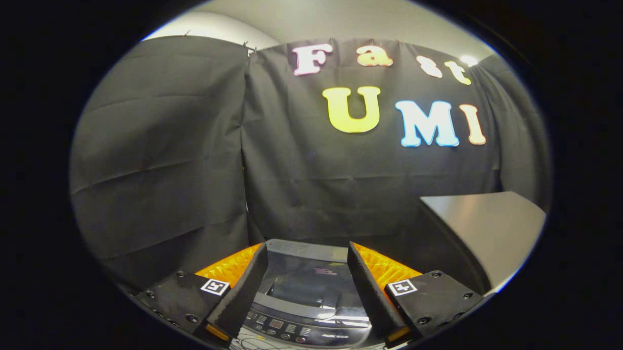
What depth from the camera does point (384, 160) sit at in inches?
27.84

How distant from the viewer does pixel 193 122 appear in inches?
21.54

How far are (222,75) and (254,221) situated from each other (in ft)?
3.193

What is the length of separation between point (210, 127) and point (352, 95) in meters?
0.725

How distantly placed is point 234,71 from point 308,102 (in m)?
0.563

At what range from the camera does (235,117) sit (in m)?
0.764

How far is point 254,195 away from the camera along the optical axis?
2.506 ft

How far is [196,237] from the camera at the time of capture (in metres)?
0.503

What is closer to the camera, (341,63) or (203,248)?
(203,248)

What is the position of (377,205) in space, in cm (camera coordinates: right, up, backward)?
(31.4, -16.4, -72.0)

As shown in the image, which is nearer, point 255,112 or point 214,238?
point 214,238

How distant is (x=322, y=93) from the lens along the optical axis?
0.743 meters

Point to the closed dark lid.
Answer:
[303,282]

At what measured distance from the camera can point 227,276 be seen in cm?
7.4

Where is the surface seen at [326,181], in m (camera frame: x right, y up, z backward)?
(0.071, -0.032, -0.748)

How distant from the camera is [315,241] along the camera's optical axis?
0.763 m

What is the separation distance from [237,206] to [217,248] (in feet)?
0.861
